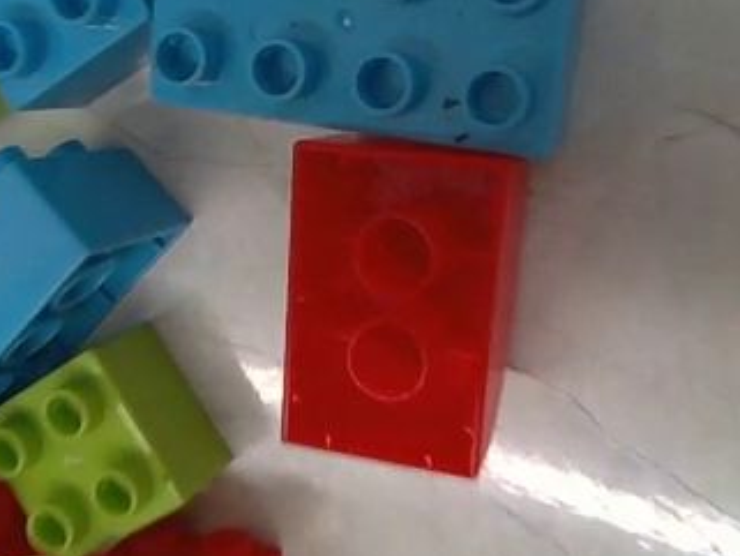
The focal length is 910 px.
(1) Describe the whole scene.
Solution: Several plastic building bricks are scattered about, seen from close up. A red one with two circles on its face is near the middle, with blue ones above and to the left and a lime green one at the lower left. The background is light with thin dark lines and a bright patch of glare at the lower right.
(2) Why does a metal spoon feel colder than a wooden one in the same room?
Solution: Metal carries heat away from your hand faster than wood does.
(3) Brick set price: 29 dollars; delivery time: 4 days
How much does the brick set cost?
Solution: The brick set costs 29 dollars.
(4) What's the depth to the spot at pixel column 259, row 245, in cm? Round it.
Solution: about 16 centimeters
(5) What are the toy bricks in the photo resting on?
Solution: A pale, shiny surface
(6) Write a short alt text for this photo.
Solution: Close-up of red, blue and lime green toy building bricks.
